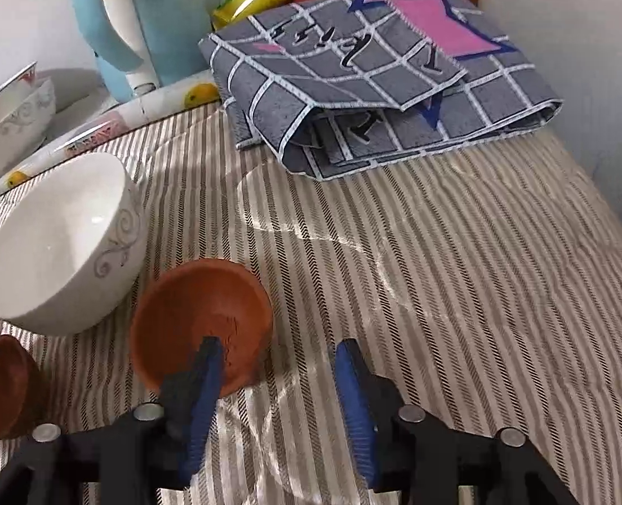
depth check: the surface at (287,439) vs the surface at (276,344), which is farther the surface at (276,344)
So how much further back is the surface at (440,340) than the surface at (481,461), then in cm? 9.4 centimetres
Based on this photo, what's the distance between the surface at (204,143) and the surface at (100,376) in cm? 19.8 centimetres
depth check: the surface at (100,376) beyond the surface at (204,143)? nope
